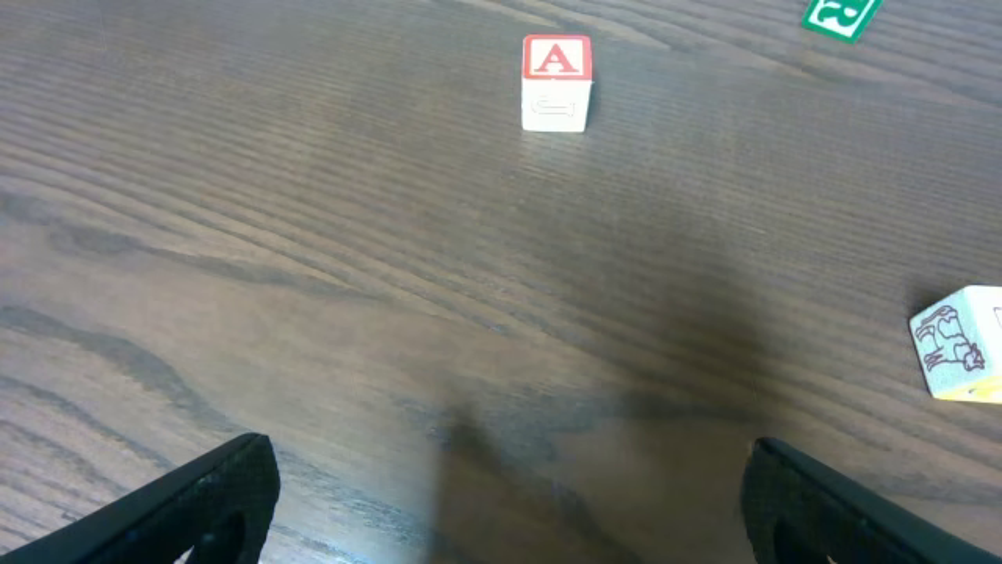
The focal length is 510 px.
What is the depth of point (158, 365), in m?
0.192
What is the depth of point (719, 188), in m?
0.224
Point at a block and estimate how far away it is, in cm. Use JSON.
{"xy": [555, 54], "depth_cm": 22.2}
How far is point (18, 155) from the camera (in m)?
0.242
